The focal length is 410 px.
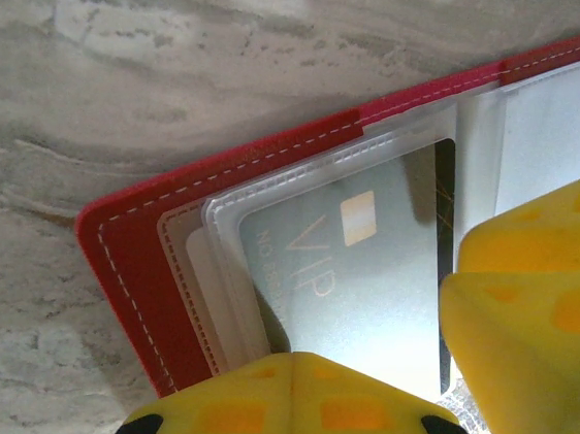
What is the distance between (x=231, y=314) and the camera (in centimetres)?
8.3

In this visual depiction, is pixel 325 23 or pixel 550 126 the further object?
pixel 550 126

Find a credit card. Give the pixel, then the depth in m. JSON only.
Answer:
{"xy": [363, 274], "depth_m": 0.094}

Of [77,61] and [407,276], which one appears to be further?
[407,276]

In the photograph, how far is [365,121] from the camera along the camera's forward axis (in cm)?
8.5

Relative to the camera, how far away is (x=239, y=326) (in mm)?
84

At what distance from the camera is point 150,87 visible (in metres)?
0.069

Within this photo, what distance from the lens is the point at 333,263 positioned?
0.293 ft

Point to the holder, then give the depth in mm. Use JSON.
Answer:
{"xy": [141, 274], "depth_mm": 73}

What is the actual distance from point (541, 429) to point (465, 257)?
0.044 metres

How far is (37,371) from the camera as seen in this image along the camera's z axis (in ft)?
0.250

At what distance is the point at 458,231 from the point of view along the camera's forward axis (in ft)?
0.347

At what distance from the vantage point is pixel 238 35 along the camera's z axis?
0.072 metres

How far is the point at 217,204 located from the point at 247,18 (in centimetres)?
3.4

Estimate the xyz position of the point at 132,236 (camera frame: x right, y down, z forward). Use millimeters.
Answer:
(-28, 3, 71)

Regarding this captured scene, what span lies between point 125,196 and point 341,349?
6.2 centimetres

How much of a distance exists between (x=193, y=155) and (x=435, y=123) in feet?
0.177

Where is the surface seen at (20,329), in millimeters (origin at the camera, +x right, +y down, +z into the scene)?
(-49, 20, 72)
